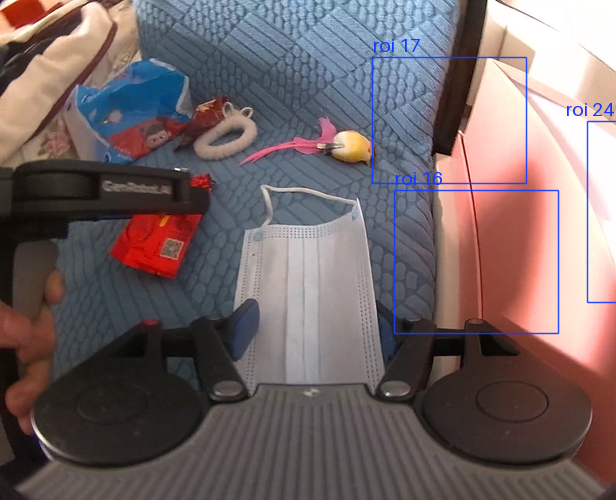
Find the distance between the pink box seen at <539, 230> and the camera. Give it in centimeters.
9.9
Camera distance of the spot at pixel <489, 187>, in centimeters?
16.2
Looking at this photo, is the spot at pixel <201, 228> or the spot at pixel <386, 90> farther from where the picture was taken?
spot at pixel <386, 90>
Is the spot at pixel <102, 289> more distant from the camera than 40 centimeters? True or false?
false
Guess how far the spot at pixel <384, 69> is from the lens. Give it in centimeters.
22.1
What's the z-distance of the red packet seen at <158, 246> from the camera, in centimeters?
17.4
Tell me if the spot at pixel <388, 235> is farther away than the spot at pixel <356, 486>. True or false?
true
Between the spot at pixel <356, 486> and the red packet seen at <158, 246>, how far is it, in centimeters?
18.4
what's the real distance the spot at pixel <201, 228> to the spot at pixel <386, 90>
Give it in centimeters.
20.4
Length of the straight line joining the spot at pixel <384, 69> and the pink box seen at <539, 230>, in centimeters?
20.0
